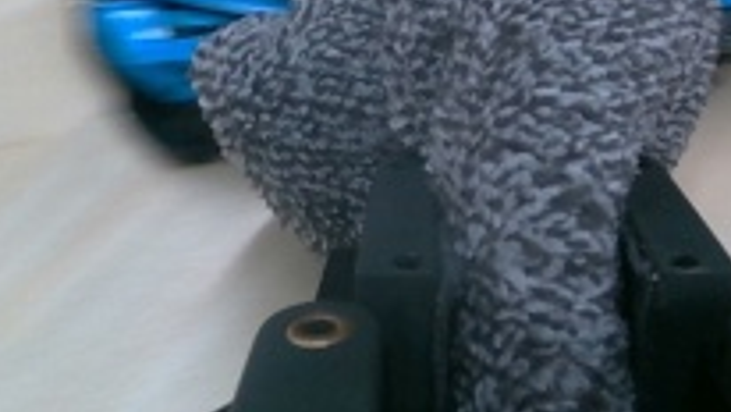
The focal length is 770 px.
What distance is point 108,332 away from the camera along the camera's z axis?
0.470 ft

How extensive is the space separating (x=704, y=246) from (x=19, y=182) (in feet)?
0.42

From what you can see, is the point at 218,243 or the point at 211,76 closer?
the point at 211,76

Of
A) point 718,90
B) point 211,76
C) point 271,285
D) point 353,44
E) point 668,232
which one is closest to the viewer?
point 668,232

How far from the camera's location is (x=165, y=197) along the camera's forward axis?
154mm

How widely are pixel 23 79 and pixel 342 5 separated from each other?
0.09 meters

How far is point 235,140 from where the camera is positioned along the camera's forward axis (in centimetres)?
11.3

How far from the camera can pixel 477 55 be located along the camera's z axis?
0.265ft

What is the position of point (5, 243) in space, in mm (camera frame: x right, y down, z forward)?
(-65, 7, 148)

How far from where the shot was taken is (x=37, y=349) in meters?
0.14

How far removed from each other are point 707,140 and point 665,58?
10.9cm

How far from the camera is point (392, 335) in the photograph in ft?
0.24

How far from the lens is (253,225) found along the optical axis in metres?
0.15

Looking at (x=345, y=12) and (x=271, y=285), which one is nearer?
(x=345, y=12)

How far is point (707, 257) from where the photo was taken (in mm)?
68

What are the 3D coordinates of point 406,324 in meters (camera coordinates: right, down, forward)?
(0.004, 0.011, 0.072)

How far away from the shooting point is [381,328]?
71 millimetres

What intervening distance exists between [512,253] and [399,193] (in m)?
0.02

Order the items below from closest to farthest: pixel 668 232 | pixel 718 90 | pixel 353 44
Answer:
pixel 668 232
pixel 353 44
pixel 718 90

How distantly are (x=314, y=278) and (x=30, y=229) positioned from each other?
53mm

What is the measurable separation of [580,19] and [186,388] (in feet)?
0.32

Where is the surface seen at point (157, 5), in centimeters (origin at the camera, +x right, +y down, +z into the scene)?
(-3.9, -3.8, 14.9)

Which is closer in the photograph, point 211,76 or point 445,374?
point 445,374
